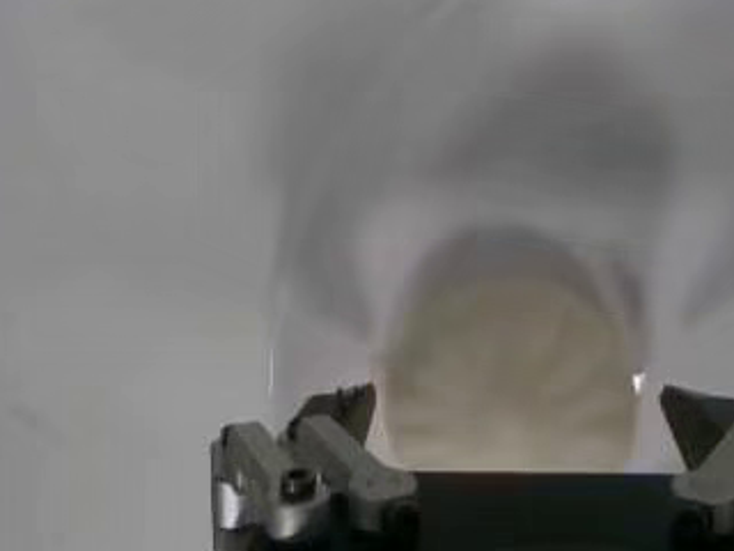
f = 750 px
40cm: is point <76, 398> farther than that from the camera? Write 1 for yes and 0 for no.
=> 0
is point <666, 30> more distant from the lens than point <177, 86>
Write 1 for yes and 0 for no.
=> 0
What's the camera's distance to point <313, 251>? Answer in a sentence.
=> The depth at point <313, 251> is 24.7cm.
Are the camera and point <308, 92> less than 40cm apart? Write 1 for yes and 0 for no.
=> 1
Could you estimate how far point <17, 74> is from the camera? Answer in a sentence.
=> Point <17, 74> sits 28.3cm from the camera.
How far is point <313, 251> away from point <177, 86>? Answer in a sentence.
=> The straight-line distance between point <313, 251> and point <177, 86> is 8.1cm.
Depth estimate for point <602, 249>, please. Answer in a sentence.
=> Relative to the camera, point <602, 249> sits at a depth of 25.0cm.
